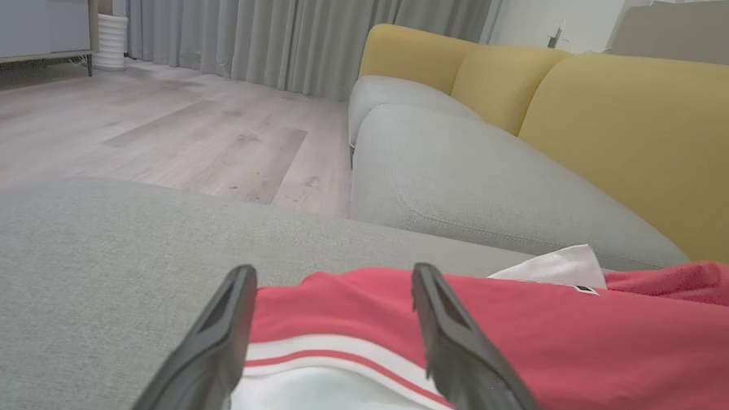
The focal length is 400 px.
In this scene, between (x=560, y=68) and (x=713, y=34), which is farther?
(x=560, y=68)

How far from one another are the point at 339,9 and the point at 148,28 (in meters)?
1.67

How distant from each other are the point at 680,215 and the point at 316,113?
2.43 meters

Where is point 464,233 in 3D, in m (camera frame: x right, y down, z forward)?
(0.155, 0.046, 0.628)

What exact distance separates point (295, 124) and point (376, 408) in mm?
2401

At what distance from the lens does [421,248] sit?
41.0 cm

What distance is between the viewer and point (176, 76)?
315.7cm

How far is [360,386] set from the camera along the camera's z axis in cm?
18.7

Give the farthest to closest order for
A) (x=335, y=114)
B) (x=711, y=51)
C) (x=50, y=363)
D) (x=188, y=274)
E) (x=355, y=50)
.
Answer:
(x=355, y=50) → (x=335, y=114) → (x=711, y=51) → (x=188, y=274) → (x=50, y=363)

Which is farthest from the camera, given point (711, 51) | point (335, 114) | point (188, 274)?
point (335, 114)

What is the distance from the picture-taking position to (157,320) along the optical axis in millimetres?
228

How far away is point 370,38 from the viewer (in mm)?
2808

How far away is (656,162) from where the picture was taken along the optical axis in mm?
924

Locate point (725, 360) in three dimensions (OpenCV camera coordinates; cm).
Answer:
(18.7, 8.0, 20.5)

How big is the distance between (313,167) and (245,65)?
7.470 feet

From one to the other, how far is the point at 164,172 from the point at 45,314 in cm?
129.0

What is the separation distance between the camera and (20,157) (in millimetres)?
1233

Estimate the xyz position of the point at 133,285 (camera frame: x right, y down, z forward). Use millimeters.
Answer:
(-156, 54, 254)

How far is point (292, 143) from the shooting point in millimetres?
2075

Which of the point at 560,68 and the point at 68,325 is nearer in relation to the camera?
the point at 68,325

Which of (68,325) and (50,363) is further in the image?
(68,325)

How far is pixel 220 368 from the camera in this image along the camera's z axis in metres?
0.07

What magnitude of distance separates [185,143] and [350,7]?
2.33 meters
